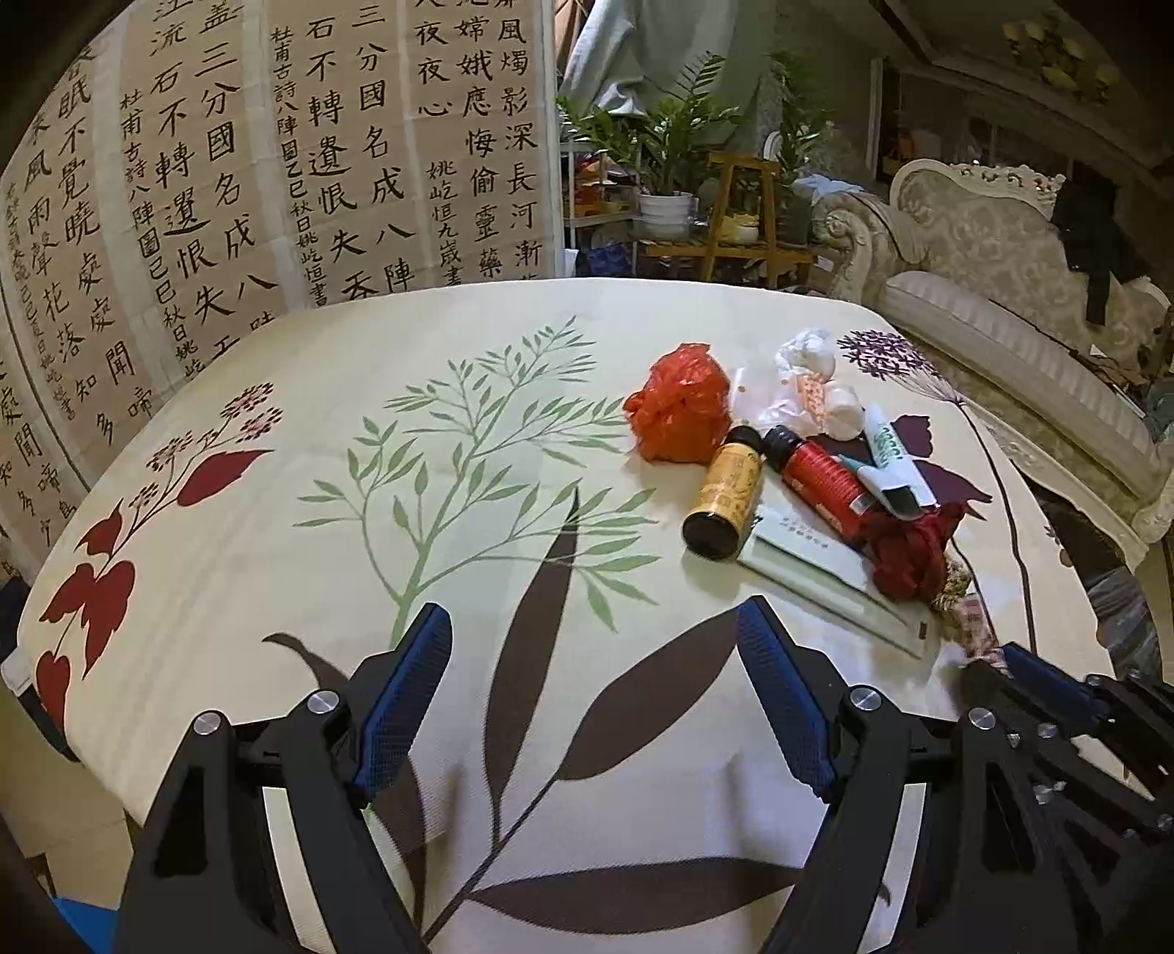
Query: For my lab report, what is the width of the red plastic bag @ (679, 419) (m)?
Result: That'd be about 0.049m.
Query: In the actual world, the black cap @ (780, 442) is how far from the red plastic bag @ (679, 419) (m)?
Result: About 0.052m.
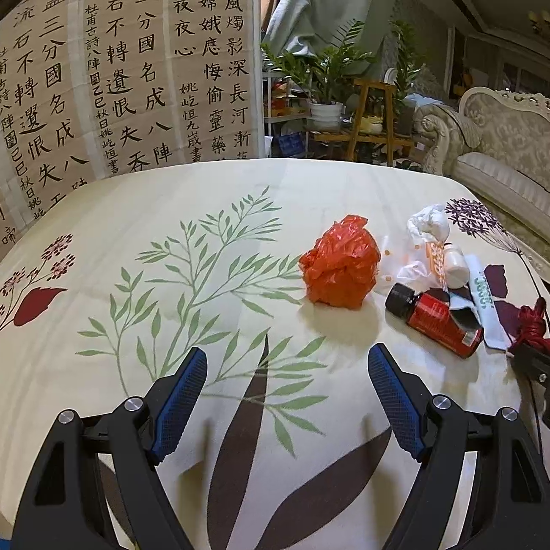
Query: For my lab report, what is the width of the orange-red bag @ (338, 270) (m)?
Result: That'd be about 0.045m.
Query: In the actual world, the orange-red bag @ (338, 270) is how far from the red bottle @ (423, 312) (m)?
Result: About 0.062m.
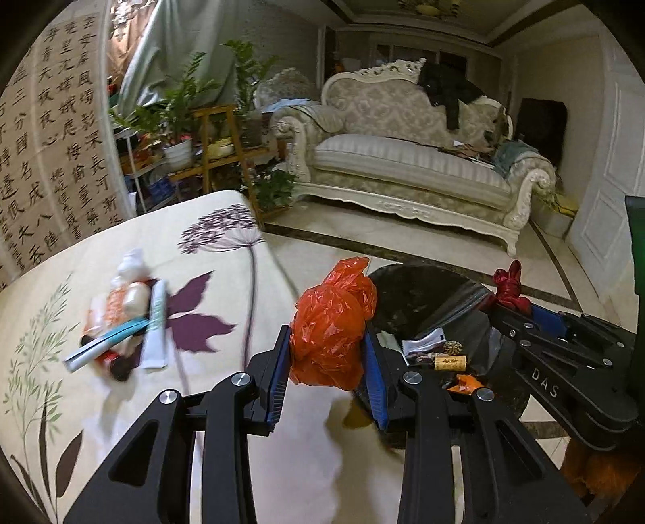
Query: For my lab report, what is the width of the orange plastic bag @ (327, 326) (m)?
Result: That'd be about 0.032m.
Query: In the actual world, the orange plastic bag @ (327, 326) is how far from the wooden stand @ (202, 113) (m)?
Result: About 1.185m.
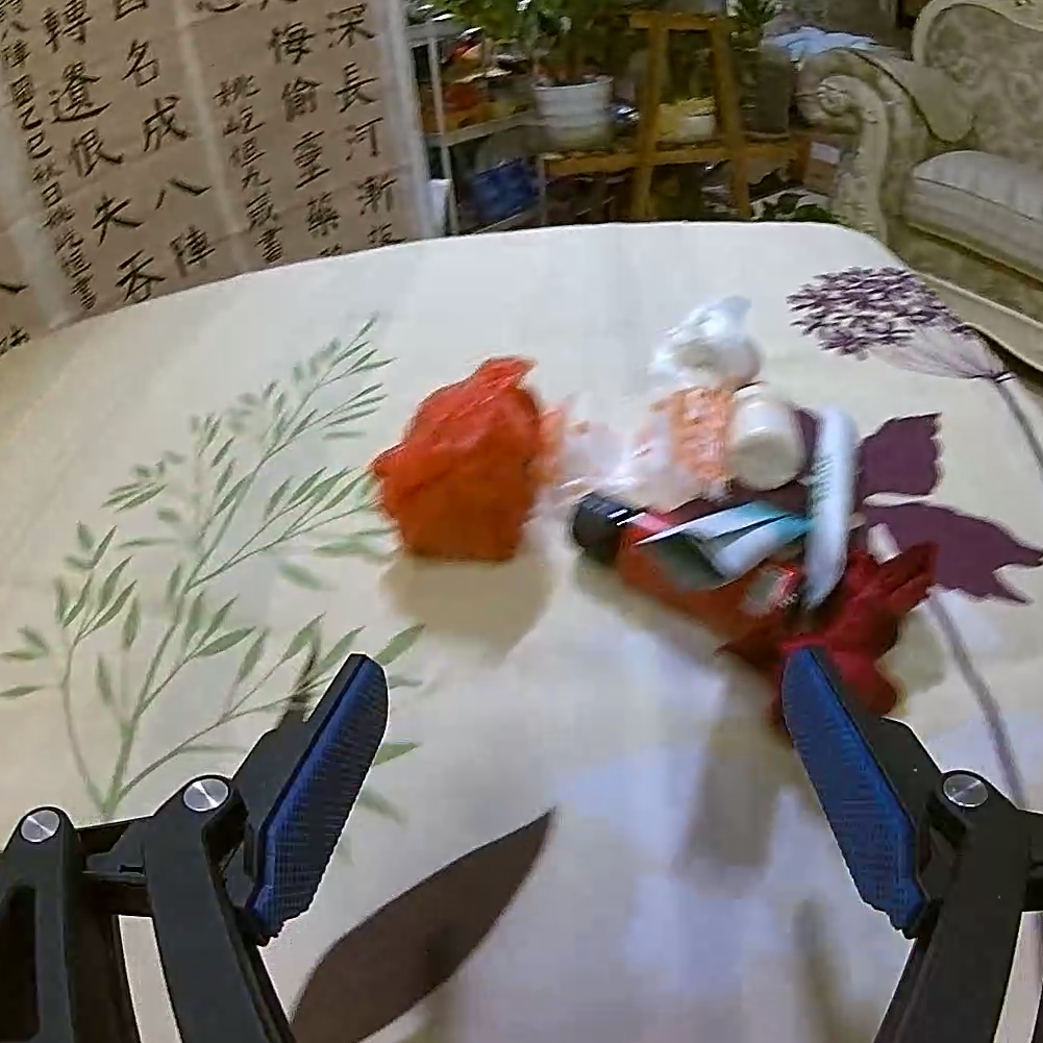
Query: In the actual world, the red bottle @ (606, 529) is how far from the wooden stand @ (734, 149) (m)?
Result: About 1.190m.
